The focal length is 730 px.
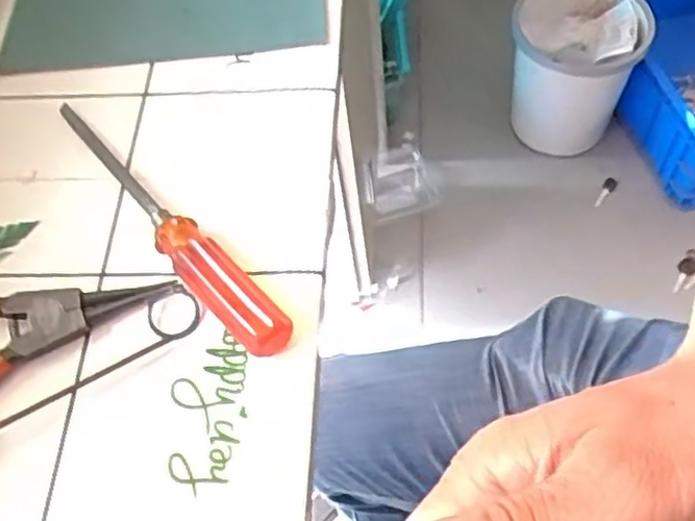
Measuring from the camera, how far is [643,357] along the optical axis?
1.519 feet

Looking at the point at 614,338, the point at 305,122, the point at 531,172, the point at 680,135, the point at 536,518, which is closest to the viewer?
the point at 536,518

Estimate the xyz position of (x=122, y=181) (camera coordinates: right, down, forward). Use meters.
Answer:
(-0.110, -0.039, 0.361)

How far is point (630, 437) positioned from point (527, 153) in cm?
112.7

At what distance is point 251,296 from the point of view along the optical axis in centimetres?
30.9

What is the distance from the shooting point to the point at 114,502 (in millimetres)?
291

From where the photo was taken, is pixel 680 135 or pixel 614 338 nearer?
pixel 614 338

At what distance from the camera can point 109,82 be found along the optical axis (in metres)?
0.408

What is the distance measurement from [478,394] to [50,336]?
0.292 metres

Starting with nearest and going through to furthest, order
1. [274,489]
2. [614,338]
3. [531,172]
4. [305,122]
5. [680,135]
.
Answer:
[274,489]
[305,122]
[614,338]
[680,135]
[531,172]

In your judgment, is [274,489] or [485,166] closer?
[274,489]

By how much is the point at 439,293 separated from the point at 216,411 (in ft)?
2.872

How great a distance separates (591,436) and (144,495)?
181 millimetres

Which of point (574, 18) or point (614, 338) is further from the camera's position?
point (574, 18)

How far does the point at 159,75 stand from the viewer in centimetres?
40.4

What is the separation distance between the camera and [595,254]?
117.1 cm

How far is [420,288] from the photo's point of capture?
3.781ft

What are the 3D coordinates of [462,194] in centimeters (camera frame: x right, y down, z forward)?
(19.1, -11.0, 121.0)

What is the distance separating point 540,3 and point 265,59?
2.875 ft

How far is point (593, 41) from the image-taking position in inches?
44.01

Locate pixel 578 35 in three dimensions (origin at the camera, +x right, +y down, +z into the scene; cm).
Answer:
(36.0, -35.0, 112.5)

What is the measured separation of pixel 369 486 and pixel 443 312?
63.0 cm

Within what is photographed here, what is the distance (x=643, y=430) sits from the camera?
0.624 feet
